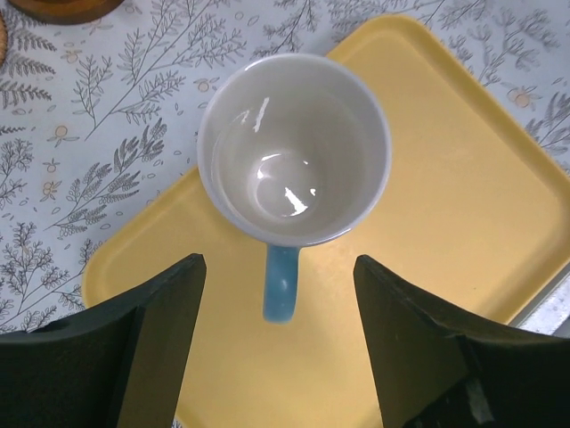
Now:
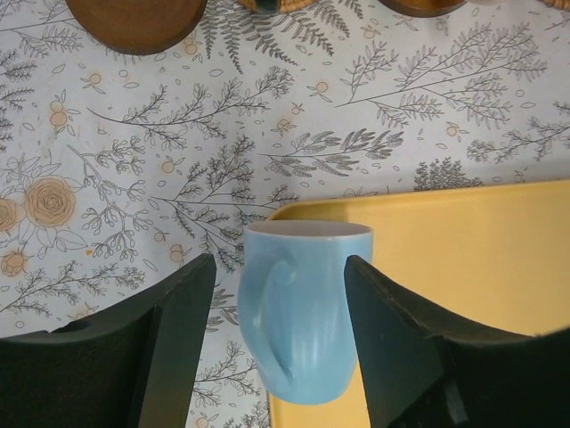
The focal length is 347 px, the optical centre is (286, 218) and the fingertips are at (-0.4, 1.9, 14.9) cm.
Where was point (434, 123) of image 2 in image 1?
[183, 91]
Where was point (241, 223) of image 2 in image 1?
[71, 303]
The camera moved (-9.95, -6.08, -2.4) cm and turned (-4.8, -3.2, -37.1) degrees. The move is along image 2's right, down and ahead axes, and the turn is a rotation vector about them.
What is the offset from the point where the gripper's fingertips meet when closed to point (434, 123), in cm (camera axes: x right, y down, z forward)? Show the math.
In image 1: (183, 91)
Lens distortion: small
Without the rotation = (183, 91) rotated by (4.8, 3.2, 37.1) degrees = (308, 28)
Parallax in x = 308 - 434 = -126 px
Pixels from centre = 308 - 286 = 22 px
Depth = (focal length * move right - pixels from centre * move ahead) / parallax = (347 * (-9.95) - 22 * (-2.4)) / (-126) = (-3452.65 - (-52.8)) / (-126) = -3399.85 / (-126) = 27.0 cm
Right of the camera = (x - centre x) * depth / focal length = (434 - 286) * 27.0 / 347 = 11.5 cm
Down from the camera = (y - centre y) * depth / focal length = (123 - 218) * 27.0 / 347 = -7.4 cm
Offset = (right, down, depth) - fingertips = (11.5, -7.4, 27.0) - (-0.4, 1.9, 14.9) = (11.9, -9.3, 12.1) cm
Between the fingers? no
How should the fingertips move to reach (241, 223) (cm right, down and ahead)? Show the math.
In image 1: (71, 303)
Lens distortion: small
Without the rotation = (71, 303) rotated by (4.8, 3.2, 37.1) degrees = (97, 137)
Parallax in x = 97 - 241 = -144 px
Pixels from centre = 97 - 286 = -189 px
Depth = (focal length * move right - pixels from centre * move ahead) / parallax = (347 * (-9.95) - (-189) * (-2.4)) / (-144) = (-3452.65 - 453.6) / (-144) = -3906.25 / (-144) = 27.1 cm
Right of the camera = (x - centre x) * depth / focal length = (241 - 286) * 27.1 / 347 = -3.5 cm
Down from the camera = (y - centre y) * depth / focal length = (223 - 218) * 27.1 / 347 = 0.4 cm
Offset = (right, down, depth) - fingertips = (-3.5, 0.4, 27.1) - (-0.4, 1.9, 14.9) = (-3.1, -1.5, 12.2) cm
Between the fingers? no
